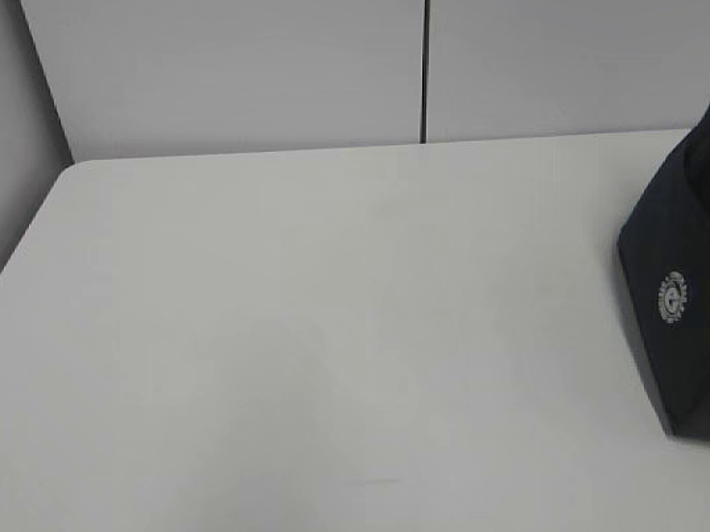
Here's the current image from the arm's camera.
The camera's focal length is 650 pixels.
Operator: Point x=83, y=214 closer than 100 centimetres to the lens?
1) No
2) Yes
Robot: 2
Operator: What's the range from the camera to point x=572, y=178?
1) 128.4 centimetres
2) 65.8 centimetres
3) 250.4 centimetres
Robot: 2
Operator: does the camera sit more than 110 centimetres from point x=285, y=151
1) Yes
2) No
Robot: 2
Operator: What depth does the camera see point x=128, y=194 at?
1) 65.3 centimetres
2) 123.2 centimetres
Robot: 1
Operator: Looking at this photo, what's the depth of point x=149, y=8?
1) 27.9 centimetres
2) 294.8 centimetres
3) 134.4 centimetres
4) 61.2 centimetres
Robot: 4
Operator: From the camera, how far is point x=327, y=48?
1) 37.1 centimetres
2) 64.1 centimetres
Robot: 2
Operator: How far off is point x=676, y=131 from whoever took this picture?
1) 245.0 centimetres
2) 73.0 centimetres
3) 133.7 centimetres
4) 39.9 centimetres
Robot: 2
